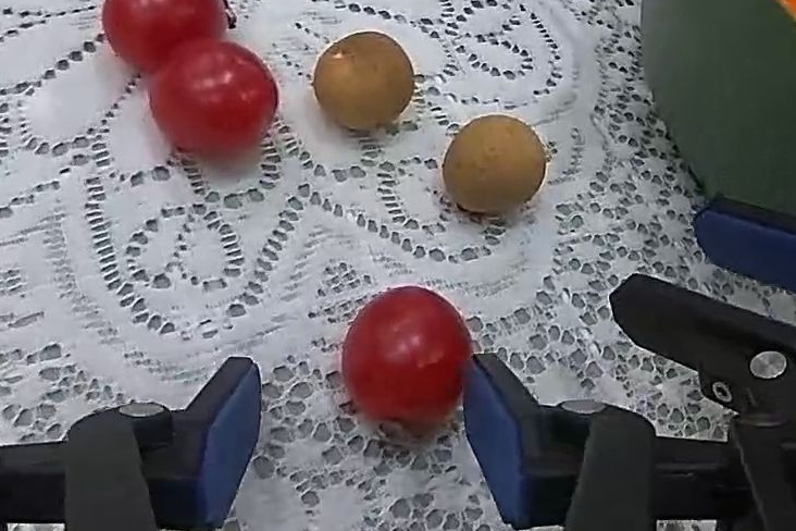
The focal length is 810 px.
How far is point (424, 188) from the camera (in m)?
0.220
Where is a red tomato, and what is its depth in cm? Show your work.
Pixel: (409, 346)
Edge pixels: (387, 421), (423, 288)
Size in pixels = √((423 - 387)² + (421 - 288)²) = 138 px
Real size ≈ 2.9 cm
Depth = focal length × real size / size in pixels = 810 × 2.9 / 138 = 17.0 cm
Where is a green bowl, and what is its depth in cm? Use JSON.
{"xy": [759, 110], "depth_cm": 19.3}
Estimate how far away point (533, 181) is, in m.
0.211
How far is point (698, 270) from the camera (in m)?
0.227
